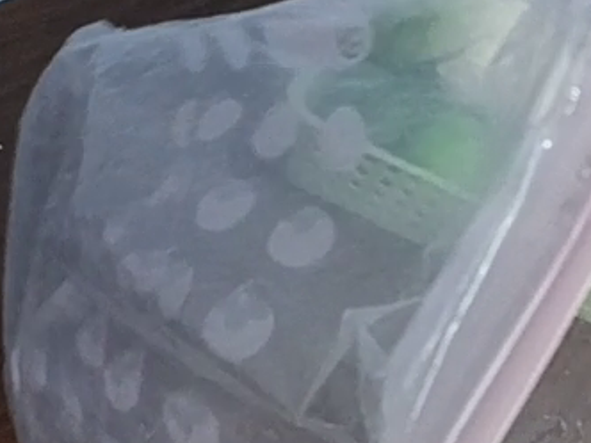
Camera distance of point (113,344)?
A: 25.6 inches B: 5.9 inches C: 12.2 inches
C
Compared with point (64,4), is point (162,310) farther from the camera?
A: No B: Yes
A
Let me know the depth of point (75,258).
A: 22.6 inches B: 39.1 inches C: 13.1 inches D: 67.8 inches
C
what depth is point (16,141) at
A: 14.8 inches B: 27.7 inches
A
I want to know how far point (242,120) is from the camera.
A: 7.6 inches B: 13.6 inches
B
